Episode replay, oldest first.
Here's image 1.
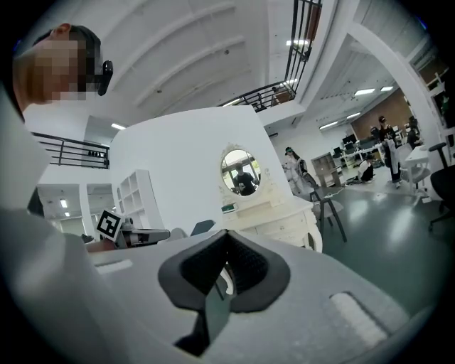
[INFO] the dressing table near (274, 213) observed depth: 85 centimeters
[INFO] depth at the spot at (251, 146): 120 centimeters
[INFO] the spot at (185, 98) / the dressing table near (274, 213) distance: 580 centimeters
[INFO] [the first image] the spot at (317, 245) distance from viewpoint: 63 centimeters
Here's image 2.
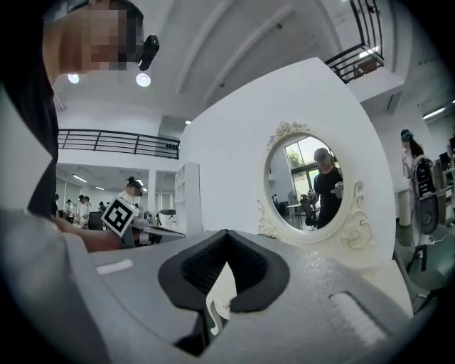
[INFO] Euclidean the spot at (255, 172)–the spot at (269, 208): 28 centimeters
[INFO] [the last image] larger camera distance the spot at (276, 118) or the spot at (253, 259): The spot at (276, 118)
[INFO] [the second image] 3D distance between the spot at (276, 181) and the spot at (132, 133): 460 centimeters
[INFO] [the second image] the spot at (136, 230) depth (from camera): 18 centimeters
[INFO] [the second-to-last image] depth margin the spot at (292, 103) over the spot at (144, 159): 56 centimeters
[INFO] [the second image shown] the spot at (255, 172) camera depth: 78 centimeters
